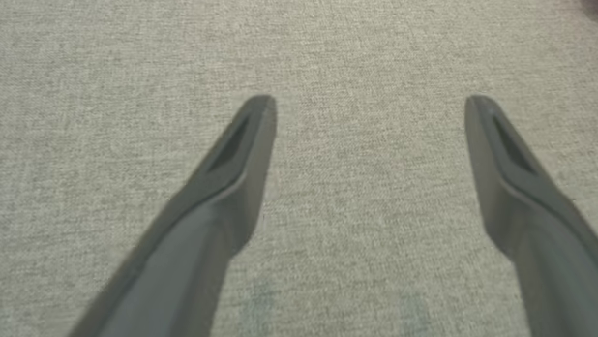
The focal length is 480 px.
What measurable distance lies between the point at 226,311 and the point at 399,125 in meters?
0.092

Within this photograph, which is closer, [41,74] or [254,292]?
[254,292]

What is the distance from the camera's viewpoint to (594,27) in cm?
23.7

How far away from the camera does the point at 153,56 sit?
0.200m

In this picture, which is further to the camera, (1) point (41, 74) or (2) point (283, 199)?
(1) point (41, 74)

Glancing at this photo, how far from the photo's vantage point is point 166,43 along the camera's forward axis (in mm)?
204

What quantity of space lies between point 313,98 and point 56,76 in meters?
0.100

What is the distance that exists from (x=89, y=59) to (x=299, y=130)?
90 millimetres

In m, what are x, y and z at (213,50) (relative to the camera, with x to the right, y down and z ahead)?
(-0.037, -0.051, 0.204)

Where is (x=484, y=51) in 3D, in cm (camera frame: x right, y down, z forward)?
(9.0, -5.6, 21.7)

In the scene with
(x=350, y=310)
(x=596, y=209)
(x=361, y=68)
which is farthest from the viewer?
(x=361, y=68)

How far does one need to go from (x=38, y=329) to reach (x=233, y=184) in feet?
0.313

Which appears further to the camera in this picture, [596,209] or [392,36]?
[392,36]

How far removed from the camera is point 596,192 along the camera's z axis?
7.03 inches

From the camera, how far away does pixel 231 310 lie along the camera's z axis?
0.494 feet

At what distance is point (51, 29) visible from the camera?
8.05 inches

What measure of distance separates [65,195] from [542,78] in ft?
0.660

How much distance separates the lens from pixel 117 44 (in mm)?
202

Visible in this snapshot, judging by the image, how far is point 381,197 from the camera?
17.1 centimetres

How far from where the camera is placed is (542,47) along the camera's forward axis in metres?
0.222

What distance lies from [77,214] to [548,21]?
23.7cm

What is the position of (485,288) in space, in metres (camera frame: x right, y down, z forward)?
(0.061, 0.039, 0.158)

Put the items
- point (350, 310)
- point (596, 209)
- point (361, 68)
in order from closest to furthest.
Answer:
point (350, 310), point (596, 209), point (361, 68)
